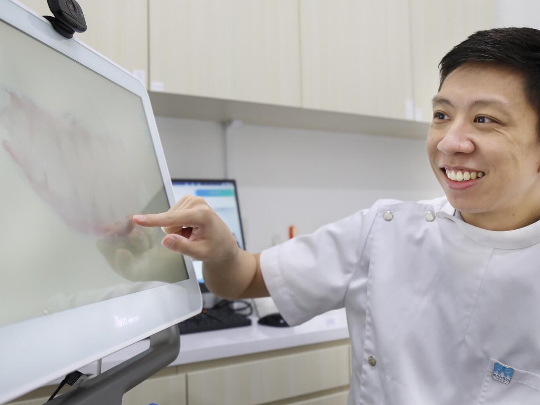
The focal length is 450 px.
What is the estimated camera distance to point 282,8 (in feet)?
5.24

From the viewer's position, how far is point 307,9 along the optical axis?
1654 millimetres

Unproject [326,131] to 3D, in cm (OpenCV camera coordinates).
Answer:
(27, -34, 214)

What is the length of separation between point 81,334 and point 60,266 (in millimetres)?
75

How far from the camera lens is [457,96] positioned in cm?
81

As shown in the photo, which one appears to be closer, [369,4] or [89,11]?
[89,11]

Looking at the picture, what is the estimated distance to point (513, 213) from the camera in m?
0.86

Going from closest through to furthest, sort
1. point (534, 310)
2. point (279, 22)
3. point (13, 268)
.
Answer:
point (13, 268), point (534, 310), point (279, 22)

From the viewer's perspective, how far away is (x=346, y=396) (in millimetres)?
1417

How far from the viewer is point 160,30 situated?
1362 mm

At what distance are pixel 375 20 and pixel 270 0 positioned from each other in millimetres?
507

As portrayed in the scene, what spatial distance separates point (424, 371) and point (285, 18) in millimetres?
1256

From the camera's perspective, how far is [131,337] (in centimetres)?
50

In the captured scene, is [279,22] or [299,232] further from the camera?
[299,232]

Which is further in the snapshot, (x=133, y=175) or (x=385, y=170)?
(x=385, y=170)

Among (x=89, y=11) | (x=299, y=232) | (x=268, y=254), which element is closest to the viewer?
(x=268, y=254)

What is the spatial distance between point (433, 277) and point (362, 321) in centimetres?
18

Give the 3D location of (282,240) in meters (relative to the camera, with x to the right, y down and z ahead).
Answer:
(0.05, 0.17, 1.99)

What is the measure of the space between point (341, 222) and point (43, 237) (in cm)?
71

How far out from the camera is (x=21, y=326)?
377 millimetres

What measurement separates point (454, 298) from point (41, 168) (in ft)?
2.44

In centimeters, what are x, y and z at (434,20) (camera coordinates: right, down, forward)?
(74, -82, 201)

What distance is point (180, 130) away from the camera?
1.81m
